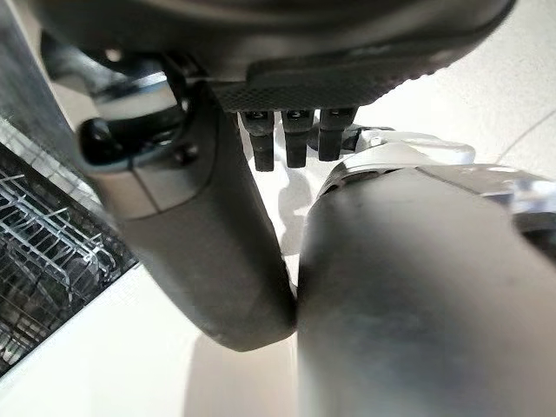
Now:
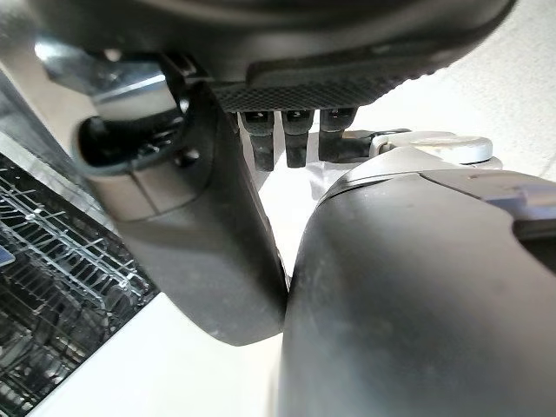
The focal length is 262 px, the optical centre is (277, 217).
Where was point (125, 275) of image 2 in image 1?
[91, 249]
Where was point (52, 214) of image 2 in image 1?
[9, 177]
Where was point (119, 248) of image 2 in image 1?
[83, 219]
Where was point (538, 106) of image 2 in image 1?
[512, 119]
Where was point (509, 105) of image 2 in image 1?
[486, 115]
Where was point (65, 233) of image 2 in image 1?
[24, 199]
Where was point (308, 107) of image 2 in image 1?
on the gripper
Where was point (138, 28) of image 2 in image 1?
on the gripper
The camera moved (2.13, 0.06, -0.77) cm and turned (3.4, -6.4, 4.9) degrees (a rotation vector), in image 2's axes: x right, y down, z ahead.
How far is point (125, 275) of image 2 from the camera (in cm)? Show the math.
In image 1: (91, 249)
Lens distortion: small
Without the rotation = (91, 249) rotated by (-3.4, 6.4, -4.9) degrees = (134, 276)
Disparity in x = 134 - 125 = 9 px, too small to triangulate
Depth ≈ 53.0 cm
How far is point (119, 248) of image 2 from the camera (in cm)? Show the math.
In image 1: (83, 219)
Lens distortion: small
Without the rotation = (83, 219) rotated by (-3.4, 6.4, -4.9) degrees = (126, 248)
Disparity in x = 126 - 119 = 7 px, too small to triangulate
Depth ≈ 54.0 cm
